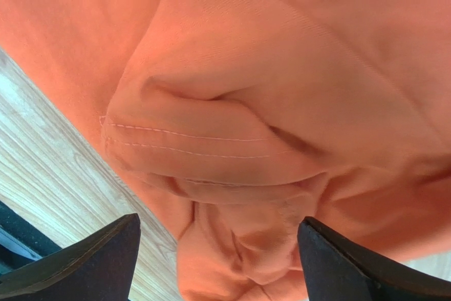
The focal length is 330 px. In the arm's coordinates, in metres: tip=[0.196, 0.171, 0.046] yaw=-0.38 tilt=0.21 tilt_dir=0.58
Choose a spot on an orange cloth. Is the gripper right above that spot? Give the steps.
Orange cloth: pixel (200, 77)
Where the gripper would land: (210, 177)
Error right in the picture ≈ -0.003 m
Error up in the picture ≈ 0.059 m
Picture right, in the arm's axes = (cos(yaw), sin(yaw)) = (cos(-0.38), sin(-0.38)) = (0.929, -0.371)
Picture up, in the arm's axes = (-sin(yaw), cos(yaw)) = (0.371, 0.929)
Move = error right × picture right + error up × picture up = -0.003 × (0.929, -0.371) + 0.059 × (0.371, 0.929) = (0.019, 0.056) m
New position = tip + move = (0.196, 0.171) + (0.019, 0.056) = (0.215, 0.227) m
Length of the move = √(0.019² + 0.056²) = 0.059 m
Lined up (within 0.02 m)? 0.059 ≥ 0.02, so no
